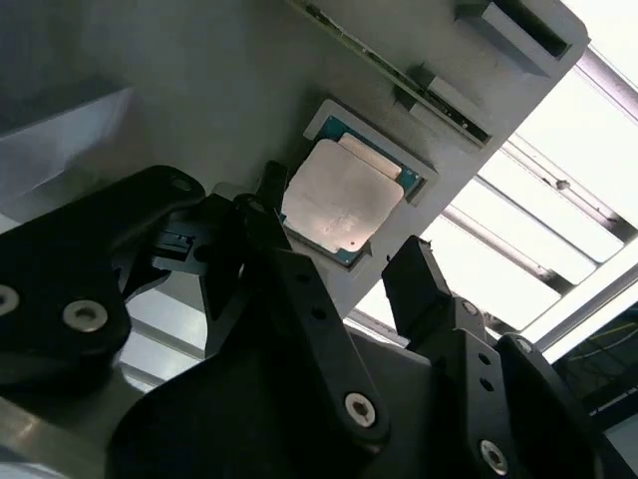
Query: Need to know how much deeper the spot at pixel (283, 24) is than the spot at pixel (602, 462). No need to be exact.
Result: 7 cm
Query: Need to know how much deeper the cpu seen at (345, 197) is than the spot at pixel (207, 263). No need to be exact.
Result: 6 cm
Query: Need to know how much deeper the holder seen at (421, 188) is than the spot at pixel (430, 333). No need to be exact.
Result: 5 cm
Query: How far does the camera sit from the spot at pixel (458, 104)? No need to be exact.
Result: 14 cm
Query: Q: distance between the holder seen at (421, 188) and the cpu seen at (345, 197)? No need to be exact.
Result: 3 cm
Query: How far is it from the spot at pixel (458, 104) over to the spot at pixel (602, 462)? No need to be exact.
Result: 11 cm
Query: Is the spot at pixel (476, 362) at a shallower depth than the spot at pixel (489, 30)?
Result: Yes
Query: distance the spot at pixel (476, 362) and the spot at pixel (489, 30)
No need to be exact.
Result: 11 cm
